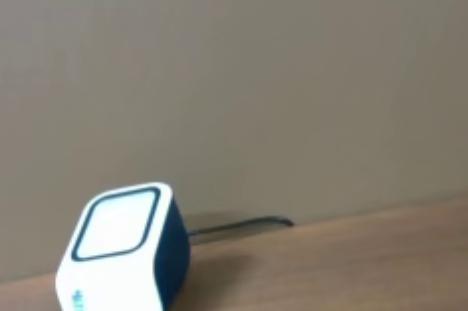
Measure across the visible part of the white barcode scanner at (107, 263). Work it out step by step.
Actual size ≈ 11.0 cm
Opposite edges: (59, 271), (188, 251)
Size in pixels = sqrt((188 - 59)^2 + (271 - 251)^2) = 131 px
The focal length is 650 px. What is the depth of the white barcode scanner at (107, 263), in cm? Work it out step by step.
Depth = focal length * actual size / size in pixels = 650 * 11.0 / 131 = 54.6 cm
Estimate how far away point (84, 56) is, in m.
0.59
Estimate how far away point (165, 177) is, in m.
0.64
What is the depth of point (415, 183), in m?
0.62
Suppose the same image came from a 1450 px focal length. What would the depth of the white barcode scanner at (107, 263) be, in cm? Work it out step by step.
Depth = focal length * actual size / size in pixels = 1450 * 11.0 / 131 = 121.8 cm
